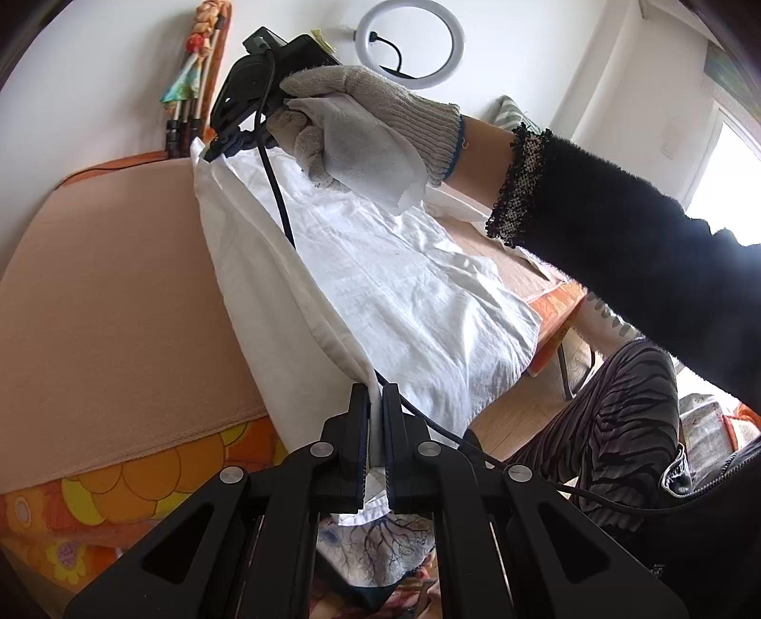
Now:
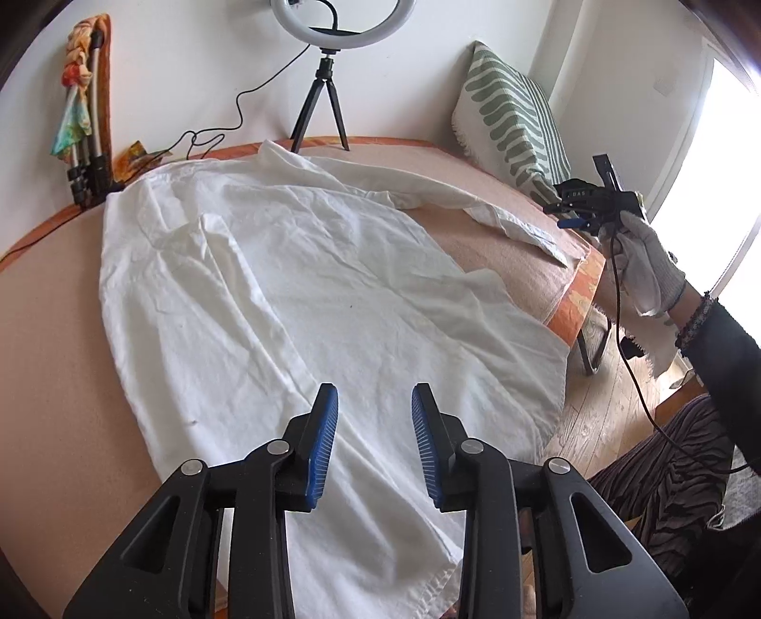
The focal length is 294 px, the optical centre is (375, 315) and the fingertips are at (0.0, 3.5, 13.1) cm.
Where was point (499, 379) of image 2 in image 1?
[489, 315]
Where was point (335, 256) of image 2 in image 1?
[386, 228]
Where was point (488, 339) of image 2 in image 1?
[483, 291]
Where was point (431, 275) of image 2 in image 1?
[448, 250]
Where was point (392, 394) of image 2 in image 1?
[422, 300]
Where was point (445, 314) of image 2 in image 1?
[455, 272]
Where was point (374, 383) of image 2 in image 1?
[410, 292]
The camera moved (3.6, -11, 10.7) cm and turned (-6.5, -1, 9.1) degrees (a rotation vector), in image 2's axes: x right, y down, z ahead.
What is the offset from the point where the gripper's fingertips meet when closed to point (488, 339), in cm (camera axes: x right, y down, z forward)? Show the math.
In image 1: (483, 291)
Lens distortion: small
Without the rotation = (483, 291) rotated by (6.5, 1, -9.1) degrees = (483, 239)
Disparity in y = 239 - 339 = -100 px
Pixels from centre = 239 - 315 = -76 px
Depth = (focal length * move down - pixels from centre * move ahead) / disparity = (294 * (-11) - (-76) * 10.7) / (-100) = (-3234 - (-813.2)) / (-100) = -2420.8 / (-100) = 24.2 cm
Right of the camera: about 9.8 cm
Down from the camera: about 2.0 cm
From the fingertips = (right, down, depth) - fingertips = (9.8, 2.0, 24.2) - (0.0, 3.5, 13.1) = (9.8, -1.5, 11.1) cm
Between the fingers? no
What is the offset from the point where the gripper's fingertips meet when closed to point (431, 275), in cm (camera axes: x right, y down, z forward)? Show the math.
In image 1: (448, 250)
Lens distortion: small
Without the rotation = (448, 250) rotated by (6.5, 1, -9.1) degrees = (442, 202)
Disparity in y = 202 - 275 = -73 px
Pixels from centre = 202 - 315 = -113 px
Depth = (focal length * move down - pixels from centre * move ahead) / disparity = (294 * (-11) - (-113) * 10.7) / (-73) = (-3234 - (-1209.1)) / (-73) = -2024.9 / (-73) = 27.7 cm
Right of the camera: about 5.4 cm
Down from the camera: about -3.9 cm
From the fingertips = (right, down, depth) - fingertips = (5.4, -3.9, 27.7) - (0.0, 3.5, 13.1) = (5.4, -7.4, 14.6) cm
Between the fingers? no
